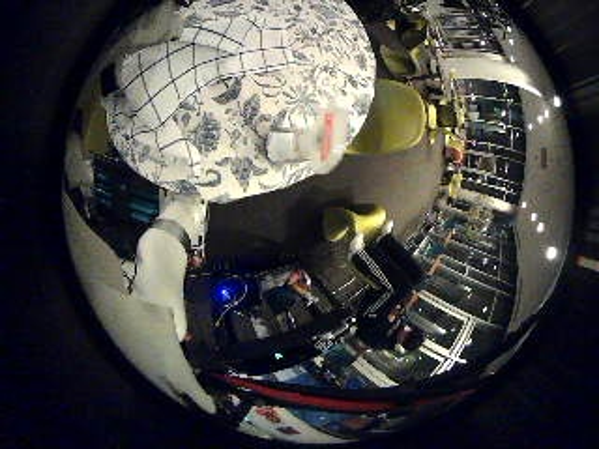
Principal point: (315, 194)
Input: What's the distance to the point at column 437, row 234 from the camera position?
[A] 5.510 meters
[B] 3.395 meters
[C] 8.942 meters
Output: B
Input: Can you tell me which is farther away, the point at column 231, row 253 or the point at column 309, row 105?
[A] the point at column 231, row 253
[B] the point at column 309, row 105
Output: A
Input: Quick one: how much further out is the point at column 244, row 262 than the point at column 334, row 79?
[A] 0.364 meters
[B] 0.795 meters
[C] 1.738 meters
Output: B
Input: how much farther is the point at column 298, row 231 compared to the point at column 248, row 128
[A] 1.157 meters
[B] 2.197 meters
[C] 0.609 meters
Output: A
